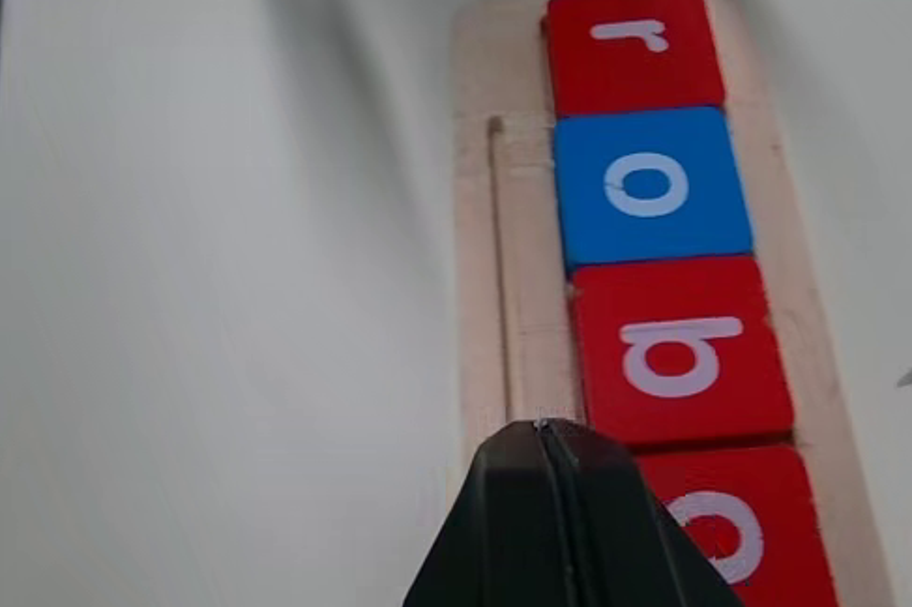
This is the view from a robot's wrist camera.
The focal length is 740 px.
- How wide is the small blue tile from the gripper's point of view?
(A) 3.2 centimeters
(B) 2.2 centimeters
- (A) 3.2 centimeters
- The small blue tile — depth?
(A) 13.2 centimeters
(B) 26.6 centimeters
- (A) 13.2 centimeters
